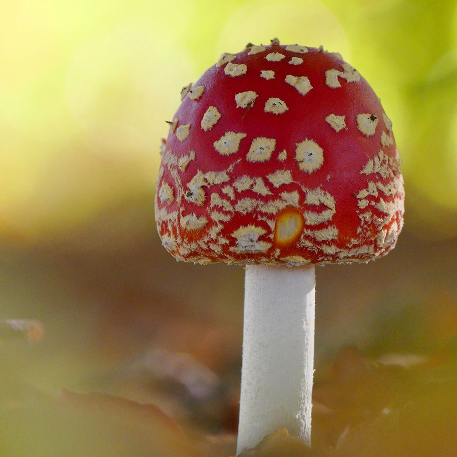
**Question:** Which object lies further away from the lens, point <387, 387> or the white mushroom stem seen at <277, 352>?
A: the white mushroom stem seen at <277, 352>
B: point <387, 387>
**Answer:** B: point <387, 387>

**Question:** Which object lies further away from the lens, the fly agaric mushroom seen at <278, 202> or point <289, 391>?
A: the fly agaric mushroom seen at <278, 202>
B: point <289, 391>
**Answer:** B: point <289, 391>

**Question:** From this vantage point, how far off is point <338, 213>?
A: 165 centimetres
B: 18 centimetres
C: 37 centimetres
D: 79 centimetres
**Answer:** B: 18 centimetres

